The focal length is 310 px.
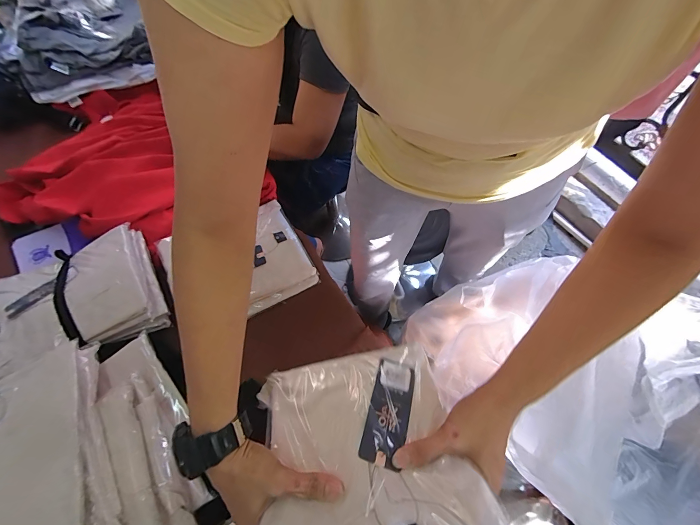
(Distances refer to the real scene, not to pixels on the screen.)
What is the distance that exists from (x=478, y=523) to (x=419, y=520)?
0.048m

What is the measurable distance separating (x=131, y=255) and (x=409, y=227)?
0.554 meters

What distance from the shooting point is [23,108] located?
2.633 feet

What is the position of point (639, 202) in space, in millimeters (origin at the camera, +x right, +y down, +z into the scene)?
(262, -55, 281)

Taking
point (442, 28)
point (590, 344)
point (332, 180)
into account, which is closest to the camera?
point (442, 28)

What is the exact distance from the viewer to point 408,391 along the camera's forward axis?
0.369 m

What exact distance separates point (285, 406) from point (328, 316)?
0.799ft

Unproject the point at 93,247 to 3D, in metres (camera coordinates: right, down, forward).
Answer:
(-0.504, -0.030, 0.611)

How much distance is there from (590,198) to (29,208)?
190.2 cm

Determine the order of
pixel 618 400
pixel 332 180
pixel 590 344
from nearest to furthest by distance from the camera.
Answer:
pixel 590 344 < pixel 618 400 < pixel 332 180

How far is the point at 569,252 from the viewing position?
136.0cm

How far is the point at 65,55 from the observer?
783 millimetres

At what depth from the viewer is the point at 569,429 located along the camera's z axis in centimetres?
35.5

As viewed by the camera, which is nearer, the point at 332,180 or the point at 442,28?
the point at 442,28

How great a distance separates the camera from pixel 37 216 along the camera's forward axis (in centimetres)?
65.3

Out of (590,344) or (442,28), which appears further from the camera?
(590,344)

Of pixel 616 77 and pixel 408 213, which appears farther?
pixel 408 213

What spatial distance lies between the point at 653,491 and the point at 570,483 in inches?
17.12

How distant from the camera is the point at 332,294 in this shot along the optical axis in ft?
2.068

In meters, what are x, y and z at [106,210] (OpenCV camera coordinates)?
(-0.510, -0.109, 0.651)

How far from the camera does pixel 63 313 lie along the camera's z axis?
1.770 ft

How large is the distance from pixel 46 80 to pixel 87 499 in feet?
3.267

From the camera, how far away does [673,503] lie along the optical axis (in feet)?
1.771
